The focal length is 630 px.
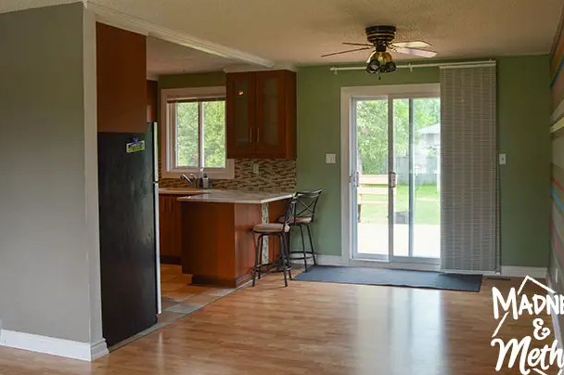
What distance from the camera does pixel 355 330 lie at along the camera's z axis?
189 inches

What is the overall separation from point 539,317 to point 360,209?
271 centimetres

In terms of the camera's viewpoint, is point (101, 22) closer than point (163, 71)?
Yes

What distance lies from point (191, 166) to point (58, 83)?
4.14 m

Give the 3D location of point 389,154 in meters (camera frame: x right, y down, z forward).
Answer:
(1.23, -0.38, 7.21)

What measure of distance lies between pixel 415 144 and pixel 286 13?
3128 millimetres

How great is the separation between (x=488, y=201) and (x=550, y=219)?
708 mm

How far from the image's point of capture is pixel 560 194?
445 cm

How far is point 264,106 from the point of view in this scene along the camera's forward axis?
289 inches

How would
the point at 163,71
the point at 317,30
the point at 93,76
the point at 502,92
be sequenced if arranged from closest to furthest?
the point at 93,76 < the point at 317,30 < the point at 502,92 < the point at 163,71

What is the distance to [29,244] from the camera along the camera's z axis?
14.4 feet

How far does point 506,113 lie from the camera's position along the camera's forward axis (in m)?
6.66

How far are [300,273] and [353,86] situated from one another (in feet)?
7.25

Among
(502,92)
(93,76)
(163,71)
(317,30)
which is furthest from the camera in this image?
(163,71)

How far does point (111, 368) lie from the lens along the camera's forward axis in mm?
4047

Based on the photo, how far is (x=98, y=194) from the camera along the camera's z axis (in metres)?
4.26

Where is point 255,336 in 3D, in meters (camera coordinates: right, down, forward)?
(-0.20, 1.11, 4.70)

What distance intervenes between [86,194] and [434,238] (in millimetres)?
4206

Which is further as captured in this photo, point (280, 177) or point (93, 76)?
point (280, 177)

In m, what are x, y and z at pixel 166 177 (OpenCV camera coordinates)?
(-1.54, -0.13, 8.38)

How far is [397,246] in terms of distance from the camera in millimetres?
7211

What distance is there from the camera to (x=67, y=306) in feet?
14.0

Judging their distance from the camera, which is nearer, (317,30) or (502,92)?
(317,30)
